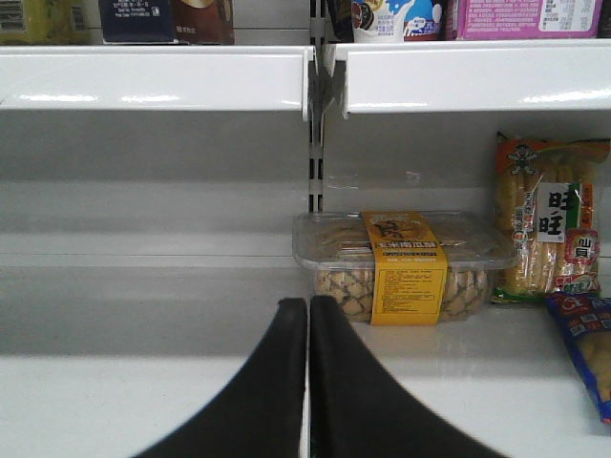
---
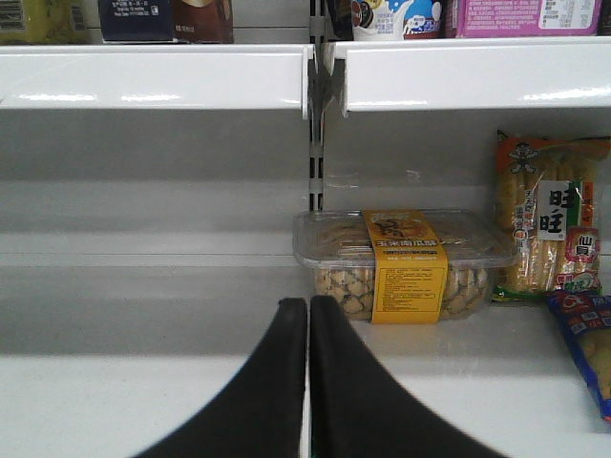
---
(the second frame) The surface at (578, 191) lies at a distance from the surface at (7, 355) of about 63.7cm.
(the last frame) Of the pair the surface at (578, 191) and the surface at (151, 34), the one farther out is the surface at (578, 191).
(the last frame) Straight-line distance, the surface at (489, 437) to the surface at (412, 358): 10.6cm.
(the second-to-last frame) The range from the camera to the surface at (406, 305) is 50.0cm.
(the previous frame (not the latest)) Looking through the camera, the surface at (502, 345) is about 48.6cm away.
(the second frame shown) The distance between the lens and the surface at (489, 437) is 37.3cm.
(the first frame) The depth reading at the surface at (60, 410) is 40.9cm.
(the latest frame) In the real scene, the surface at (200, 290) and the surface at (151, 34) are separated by 39.6cm, point to point.
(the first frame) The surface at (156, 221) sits 64.2cm from the camera.
